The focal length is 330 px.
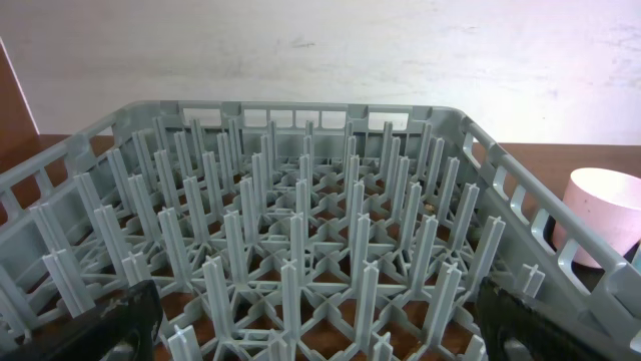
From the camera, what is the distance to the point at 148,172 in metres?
0.450

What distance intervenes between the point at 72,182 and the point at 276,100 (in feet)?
1.125

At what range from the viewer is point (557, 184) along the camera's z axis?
19.37 inches

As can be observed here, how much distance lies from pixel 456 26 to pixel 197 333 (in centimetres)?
56.3

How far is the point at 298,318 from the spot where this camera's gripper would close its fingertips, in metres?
0.160

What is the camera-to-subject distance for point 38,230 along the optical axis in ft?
1.003

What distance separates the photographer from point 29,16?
0.534 meters

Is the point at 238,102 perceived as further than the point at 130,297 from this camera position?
Yes

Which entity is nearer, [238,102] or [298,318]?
[298,318]

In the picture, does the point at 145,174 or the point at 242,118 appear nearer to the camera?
the point at 145,174

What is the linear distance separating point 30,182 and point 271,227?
1.212 feet

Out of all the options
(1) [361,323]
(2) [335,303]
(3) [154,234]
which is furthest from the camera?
(3) [154,234]

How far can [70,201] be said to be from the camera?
35.3 cm

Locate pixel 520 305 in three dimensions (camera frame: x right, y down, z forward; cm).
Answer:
(4.7, 2.9, 7.5)

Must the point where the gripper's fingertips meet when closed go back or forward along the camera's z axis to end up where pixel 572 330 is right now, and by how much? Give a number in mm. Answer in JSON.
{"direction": "back", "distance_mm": 32}

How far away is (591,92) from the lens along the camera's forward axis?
1.902 feet

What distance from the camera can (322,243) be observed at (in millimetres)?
342

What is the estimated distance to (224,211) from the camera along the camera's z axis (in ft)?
1.298

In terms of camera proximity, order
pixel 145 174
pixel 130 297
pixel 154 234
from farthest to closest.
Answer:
1. pixel 145 174
2. pixel 154 234
3. pixel 130 297

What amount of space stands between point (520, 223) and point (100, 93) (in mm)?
692

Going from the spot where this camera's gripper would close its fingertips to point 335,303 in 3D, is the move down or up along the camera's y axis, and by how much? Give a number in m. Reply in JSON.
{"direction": "down", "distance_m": 0.071}

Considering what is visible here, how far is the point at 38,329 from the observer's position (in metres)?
0.266

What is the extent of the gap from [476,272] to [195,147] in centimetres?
41.4

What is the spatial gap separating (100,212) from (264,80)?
38.7cm

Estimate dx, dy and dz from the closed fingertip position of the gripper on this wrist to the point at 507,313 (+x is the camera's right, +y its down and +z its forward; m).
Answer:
(0.047, -0.001, -0.015)

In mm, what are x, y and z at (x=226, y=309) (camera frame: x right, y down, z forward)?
(-69, 94, 238)

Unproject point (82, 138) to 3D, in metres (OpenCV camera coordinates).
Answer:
(-0.277, -0.049, 0.374)
